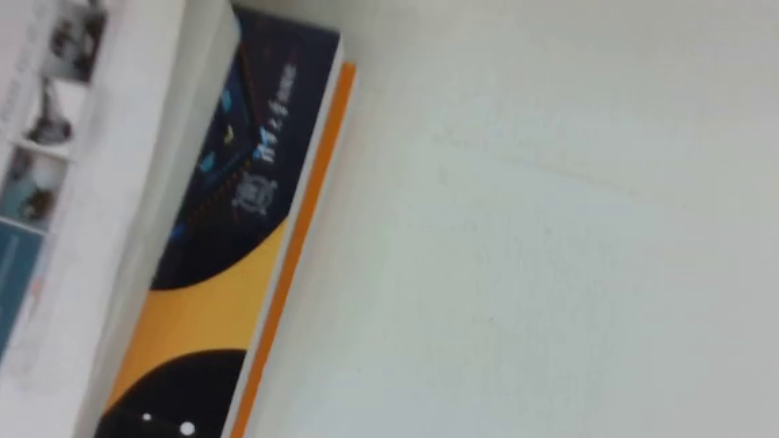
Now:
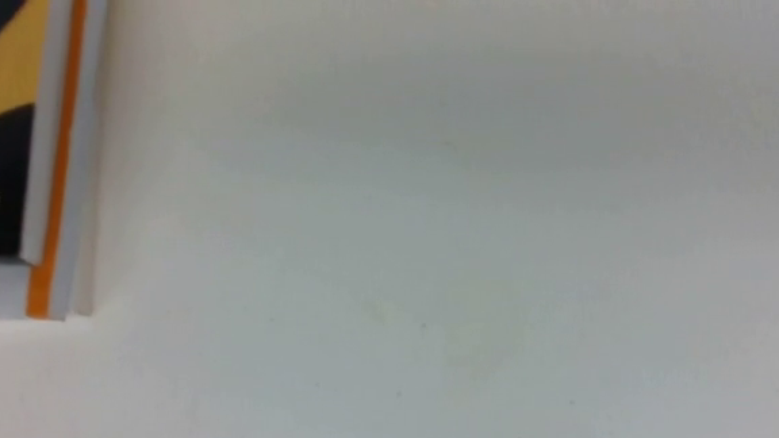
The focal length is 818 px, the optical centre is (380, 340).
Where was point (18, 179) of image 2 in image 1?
[217, 418]
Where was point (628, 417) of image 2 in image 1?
out of view
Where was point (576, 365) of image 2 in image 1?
out of view
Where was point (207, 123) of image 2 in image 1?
[377, 363]
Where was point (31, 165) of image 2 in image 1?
[232, 407]
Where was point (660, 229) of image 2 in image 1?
out of view
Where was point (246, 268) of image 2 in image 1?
out of view
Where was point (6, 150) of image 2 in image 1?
[212, 389]
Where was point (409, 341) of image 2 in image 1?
out of view
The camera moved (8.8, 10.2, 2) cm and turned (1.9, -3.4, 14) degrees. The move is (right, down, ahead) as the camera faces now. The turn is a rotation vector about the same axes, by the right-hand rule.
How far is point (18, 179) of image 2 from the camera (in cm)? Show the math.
In image 1: (217, 418)
Lens distortion: small
Without the rotation = (217, 418) rotated by (-1.9, 3.4, -14) degrees = (293, 475)
Shift in y = 475 - 179 = 296 px
Pixels from centre = 475 - 340 = 135 px
Depth = (focal length * move down - pixels from centre * move ahead) / shift = (818 * 10.2 - 135 * 2) / 296 = (8343.6 - 270) / 296 = 8073.6 / 296 = 27.3 cm
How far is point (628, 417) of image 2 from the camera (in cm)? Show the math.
In image 1: out of view, so can't triangulate
Estimated depth ≈ 28.5 cm
